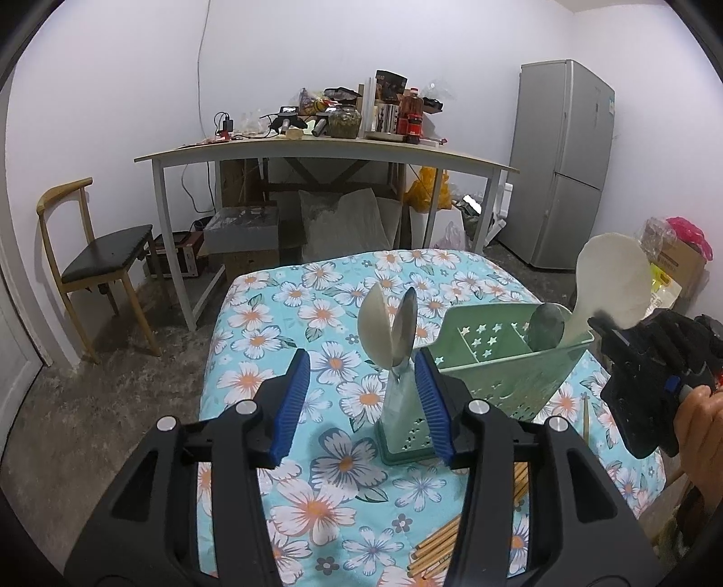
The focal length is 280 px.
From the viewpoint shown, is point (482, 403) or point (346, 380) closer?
point (482, 403)

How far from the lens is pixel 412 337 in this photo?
0.530 ft

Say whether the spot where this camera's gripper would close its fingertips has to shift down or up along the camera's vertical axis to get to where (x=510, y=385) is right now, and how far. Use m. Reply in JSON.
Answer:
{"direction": "down", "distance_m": 0.042}

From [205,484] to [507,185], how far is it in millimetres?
2336

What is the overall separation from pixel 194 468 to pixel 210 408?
0.767ft

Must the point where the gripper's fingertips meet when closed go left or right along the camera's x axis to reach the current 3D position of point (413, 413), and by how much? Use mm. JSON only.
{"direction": "right", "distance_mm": 36}

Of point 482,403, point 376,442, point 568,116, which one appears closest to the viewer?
point 482,403

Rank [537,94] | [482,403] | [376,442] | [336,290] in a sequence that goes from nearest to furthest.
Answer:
[482,403], [376,442], [336,290], [537,94]

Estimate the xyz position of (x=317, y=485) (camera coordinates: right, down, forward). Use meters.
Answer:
(-0.040, 0.176, 0.199)

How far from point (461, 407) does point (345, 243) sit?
1.26m

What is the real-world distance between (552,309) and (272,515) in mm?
283

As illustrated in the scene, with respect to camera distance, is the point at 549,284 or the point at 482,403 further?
the point at 549,284

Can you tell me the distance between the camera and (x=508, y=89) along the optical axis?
1.62 m

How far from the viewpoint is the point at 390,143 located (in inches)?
27.12

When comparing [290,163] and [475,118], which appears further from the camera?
[475,118]

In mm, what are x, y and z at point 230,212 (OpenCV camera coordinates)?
(-572, -323, 1071)

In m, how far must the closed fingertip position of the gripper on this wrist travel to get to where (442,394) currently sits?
0.05

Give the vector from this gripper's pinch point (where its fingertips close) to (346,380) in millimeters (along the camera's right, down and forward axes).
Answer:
(-19, 73, 179)

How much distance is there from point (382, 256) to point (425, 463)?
384 millimetres

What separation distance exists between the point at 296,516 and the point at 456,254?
22.01 inches

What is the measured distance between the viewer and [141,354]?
0.84 meters

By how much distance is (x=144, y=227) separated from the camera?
885mm

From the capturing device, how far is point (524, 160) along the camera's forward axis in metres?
1.75

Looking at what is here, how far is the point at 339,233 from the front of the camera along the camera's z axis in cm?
125.9

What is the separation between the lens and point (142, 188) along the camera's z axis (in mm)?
1137

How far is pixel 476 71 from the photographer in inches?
60.89

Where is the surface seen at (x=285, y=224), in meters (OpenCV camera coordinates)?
(-0.338, -0.274, 1.153)
